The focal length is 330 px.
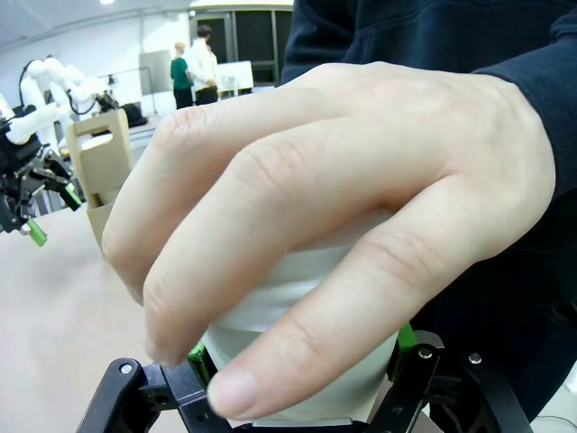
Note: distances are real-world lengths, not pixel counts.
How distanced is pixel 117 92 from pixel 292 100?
6.43m

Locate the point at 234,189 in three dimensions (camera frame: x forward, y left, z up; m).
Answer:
(0.069, 0.011, 0.007)

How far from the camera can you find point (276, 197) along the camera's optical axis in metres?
0.07

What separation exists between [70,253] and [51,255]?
0.05m

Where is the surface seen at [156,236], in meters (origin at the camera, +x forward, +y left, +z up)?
(0.085, 0.036, -0.003)

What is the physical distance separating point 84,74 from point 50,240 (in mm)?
5930

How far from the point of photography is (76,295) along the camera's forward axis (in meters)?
0.41

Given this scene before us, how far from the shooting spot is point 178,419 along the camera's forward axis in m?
0.24

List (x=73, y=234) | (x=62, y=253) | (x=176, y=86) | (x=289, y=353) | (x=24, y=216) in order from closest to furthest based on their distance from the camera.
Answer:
(x=289, y=353) < (x=24, y=216) < (x=62, y=253) < (x=73, y=234) < (x=176, y=86)

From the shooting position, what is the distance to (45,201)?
1.95m

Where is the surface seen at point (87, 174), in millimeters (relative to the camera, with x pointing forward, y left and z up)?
(505, 355, 88)

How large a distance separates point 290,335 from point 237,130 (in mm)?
51

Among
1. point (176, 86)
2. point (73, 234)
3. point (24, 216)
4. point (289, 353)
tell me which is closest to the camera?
point (289, 353)

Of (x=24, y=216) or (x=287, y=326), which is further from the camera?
(x=24, y=216)

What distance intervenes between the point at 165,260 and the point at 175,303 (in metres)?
0.01

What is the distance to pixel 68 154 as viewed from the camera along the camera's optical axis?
2.06m

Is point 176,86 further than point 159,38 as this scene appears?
No

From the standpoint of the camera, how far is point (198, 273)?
71mm

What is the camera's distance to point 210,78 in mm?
3787

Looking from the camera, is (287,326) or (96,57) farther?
(96,57)

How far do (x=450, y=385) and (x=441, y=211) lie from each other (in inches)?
2.36

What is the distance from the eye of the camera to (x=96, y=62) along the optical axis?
4.76 m

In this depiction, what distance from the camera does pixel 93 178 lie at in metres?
0.51
